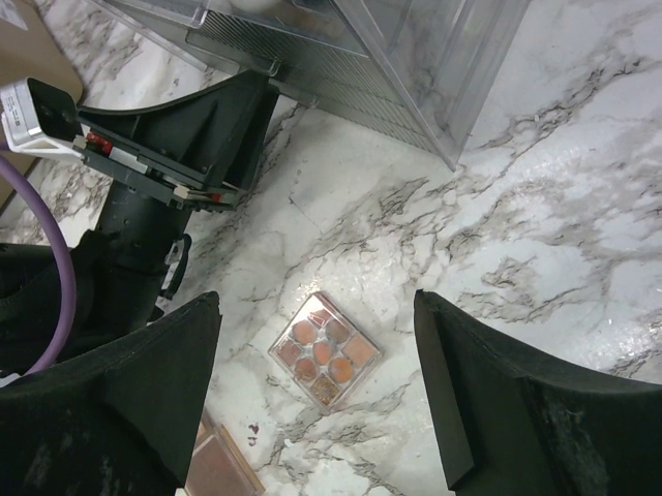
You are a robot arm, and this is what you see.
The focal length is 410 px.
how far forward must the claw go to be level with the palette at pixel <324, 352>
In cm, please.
About 6.0 centimetres
